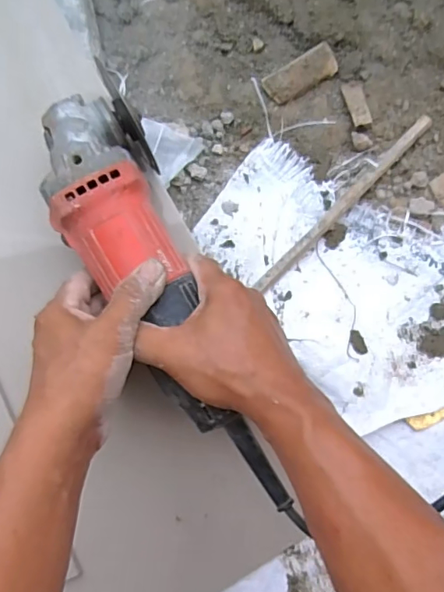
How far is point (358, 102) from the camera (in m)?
0.471
